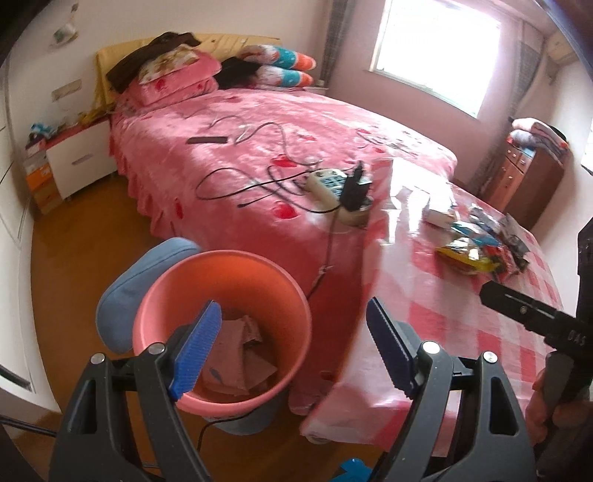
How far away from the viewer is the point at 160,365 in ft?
0.200

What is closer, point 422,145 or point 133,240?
point 133,240

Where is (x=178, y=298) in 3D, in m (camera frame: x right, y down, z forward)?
(-0.167, 0.081, 0.293)

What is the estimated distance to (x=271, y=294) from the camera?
33.9 centimetres

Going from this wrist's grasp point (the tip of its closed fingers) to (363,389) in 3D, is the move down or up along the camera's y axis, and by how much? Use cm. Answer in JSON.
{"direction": "down", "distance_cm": 7.1}

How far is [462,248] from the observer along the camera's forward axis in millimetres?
256

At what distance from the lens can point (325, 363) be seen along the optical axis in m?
0.321

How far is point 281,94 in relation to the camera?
1487 mm

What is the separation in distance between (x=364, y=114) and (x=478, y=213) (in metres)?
1.385

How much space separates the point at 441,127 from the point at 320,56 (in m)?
1.778

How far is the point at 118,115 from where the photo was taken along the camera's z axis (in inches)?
38.05

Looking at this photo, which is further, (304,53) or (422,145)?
(304,53)

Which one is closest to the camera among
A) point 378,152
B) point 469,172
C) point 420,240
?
point 420,240

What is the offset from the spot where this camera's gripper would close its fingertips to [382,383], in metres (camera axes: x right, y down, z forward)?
(0.068, 0.073, 0.009)

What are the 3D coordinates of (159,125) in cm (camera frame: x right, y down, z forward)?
(-60.9, -53.3, 80.2)

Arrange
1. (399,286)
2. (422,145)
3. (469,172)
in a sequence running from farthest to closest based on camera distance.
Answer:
1. (469,172)
2. (422,145)
3. (399,286)

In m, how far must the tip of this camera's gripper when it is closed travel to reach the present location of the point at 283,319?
0.229

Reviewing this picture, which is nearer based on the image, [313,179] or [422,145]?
[313,179]

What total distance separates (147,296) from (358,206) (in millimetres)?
403

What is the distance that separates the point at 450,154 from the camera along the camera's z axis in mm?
1224

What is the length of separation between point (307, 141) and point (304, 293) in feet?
2.028

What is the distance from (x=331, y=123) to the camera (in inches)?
39.08

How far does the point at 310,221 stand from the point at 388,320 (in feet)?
1.118

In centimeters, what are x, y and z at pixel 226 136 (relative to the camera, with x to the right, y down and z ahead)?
(-24.0, -38.2, 73.4)

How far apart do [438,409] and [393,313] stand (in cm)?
15.6

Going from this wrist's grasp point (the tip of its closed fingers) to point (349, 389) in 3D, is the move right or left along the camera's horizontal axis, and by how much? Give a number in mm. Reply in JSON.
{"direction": "right", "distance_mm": 40}

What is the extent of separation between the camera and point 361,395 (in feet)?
0.429
